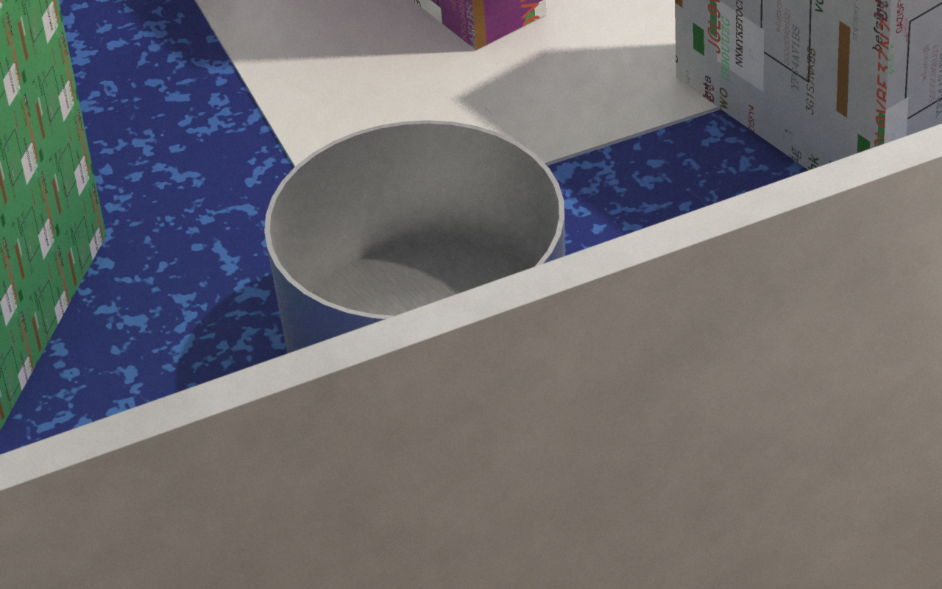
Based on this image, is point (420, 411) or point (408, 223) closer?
point (420, 411)

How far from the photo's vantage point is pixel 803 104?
1696 mm

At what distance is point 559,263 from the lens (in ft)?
4.067

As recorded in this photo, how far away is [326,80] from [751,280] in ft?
1.985

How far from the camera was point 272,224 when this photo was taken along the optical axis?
5.220ft

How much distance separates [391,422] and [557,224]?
0.387m

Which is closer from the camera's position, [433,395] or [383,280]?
[433,395]

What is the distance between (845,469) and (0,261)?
0.498 meters

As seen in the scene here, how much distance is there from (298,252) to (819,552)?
387mm

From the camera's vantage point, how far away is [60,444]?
1177 mm

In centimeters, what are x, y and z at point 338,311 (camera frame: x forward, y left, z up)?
(152.6, 7.3, -0.9)

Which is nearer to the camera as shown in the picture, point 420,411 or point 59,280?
point 420,411

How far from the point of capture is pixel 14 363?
63.52 inches

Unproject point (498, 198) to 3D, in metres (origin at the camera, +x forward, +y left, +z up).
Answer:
(1.657, -0.016, 0.057)

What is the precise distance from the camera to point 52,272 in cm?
165.0

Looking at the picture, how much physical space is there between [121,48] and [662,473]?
2.204ft

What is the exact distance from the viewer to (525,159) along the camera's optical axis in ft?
5.306

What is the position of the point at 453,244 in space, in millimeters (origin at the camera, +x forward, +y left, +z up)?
(1695, 10, 31)

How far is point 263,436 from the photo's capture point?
120.5cm

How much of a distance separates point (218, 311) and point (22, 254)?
13.1 cm

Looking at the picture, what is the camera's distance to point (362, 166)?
64.97 inches
